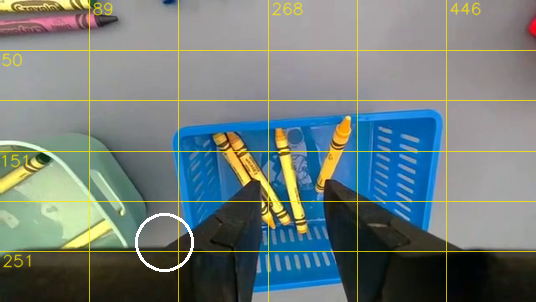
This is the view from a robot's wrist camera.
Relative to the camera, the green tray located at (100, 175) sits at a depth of 0.166 m.
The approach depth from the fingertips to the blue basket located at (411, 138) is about 0.068 m.
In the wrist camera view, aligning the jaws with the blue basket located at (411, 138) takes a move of 0.080 m right and 0.003 m up.
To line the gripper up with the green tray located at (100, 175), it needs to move 0.115 m left.
